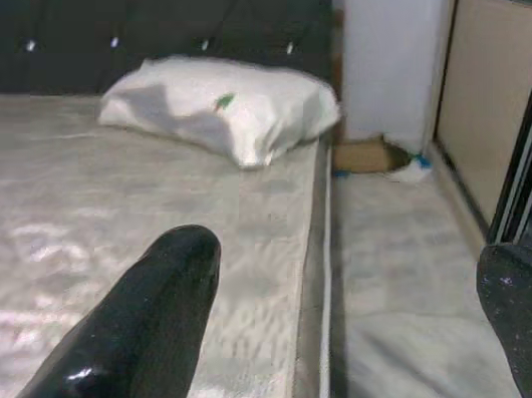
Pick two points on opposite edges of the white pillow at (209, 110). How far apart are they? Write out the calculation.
Real size ~ 63.9 cm
Edges: (102, 95), (330, 127)
Size in pixels = sqrt((330 - 102)**2 + (127 - 95)**2) = 230 px
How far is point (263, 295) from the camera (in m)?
0.60
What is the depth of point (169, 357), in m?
0.07
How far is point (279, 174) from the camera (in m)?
0.91
